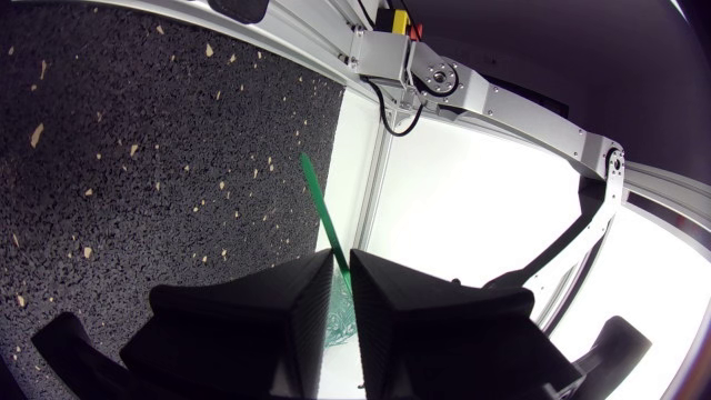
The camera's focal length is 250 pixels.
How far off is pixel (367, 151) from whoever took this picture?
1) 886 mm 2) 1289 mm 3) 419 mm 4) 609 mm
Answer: 4
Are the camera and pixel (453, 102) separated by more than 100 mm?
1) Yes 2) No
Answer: 1
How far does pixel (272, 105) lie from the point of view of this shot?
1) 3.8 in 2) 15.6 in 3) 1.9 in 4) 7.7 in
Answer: 4
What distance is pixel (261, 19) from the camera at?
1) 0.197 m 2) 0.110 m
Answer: 2
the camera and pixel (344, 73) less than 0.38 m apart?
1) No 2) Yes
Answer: 2
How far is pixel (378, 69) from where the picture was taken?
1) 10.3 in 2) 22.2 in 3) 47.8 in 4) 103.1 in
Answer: 1
